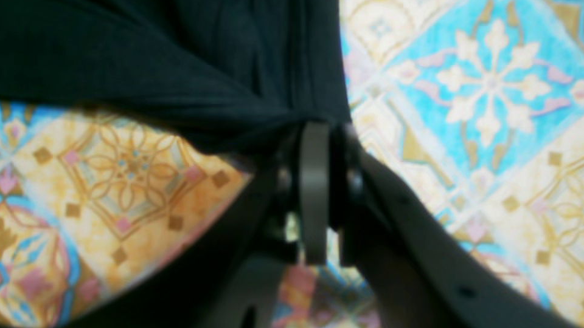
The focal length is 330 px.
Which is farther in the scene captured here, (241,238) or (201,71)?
(201,71)

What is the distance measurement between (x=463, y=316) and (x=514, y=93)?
15.8 cm

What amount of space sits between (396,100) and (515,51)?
0.225 ft

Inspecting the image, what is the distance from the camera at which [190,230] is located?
176 millimetres

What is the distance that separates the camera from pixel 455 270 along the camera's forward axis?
5.7cm

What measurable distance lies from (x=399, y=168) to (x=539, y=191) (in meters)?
0.074

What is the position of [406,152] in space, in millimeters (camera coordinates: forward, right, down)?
(167, 59, -6)

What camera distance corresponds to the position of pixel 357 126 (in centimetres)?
17.0

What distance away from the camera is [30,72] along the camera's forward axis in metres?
0.172

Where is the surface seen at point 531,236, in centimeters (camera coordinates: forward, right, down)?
(16.0, 12.4, 3.8)

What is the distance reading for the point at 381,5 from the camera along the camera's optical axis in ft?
0.561

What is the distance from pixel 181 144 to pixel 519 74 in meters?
0.179

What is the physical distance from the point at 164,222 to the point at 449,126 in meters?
0.155

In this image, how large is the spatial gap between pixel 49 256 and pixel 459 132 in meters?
0.219

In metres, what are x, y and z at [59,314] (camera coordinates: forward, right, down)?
(0.179, -0.117, 0.077)

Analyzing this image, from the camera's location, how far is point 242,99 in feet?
0.522

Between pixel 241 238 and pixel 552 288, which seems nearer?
pixel 241 238

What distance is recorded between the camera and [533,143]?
0.531ft

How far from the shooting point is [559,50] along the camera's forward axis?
162 millimetres

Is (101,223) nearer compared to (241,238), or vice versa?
(241,238)

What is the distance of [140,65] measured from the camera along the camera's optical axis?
0.165m
